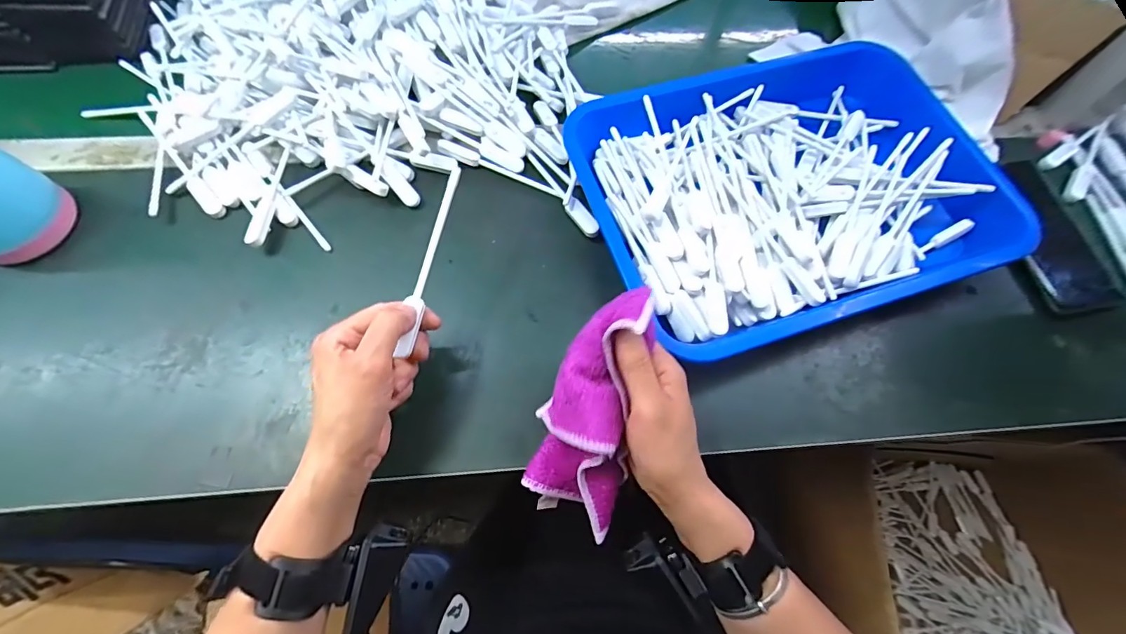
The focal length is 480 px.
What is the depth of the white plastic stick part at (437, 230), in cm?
34.5
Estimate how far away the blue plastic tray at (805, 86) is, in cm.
44.4
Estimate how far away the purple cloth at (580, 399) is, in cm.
32.7
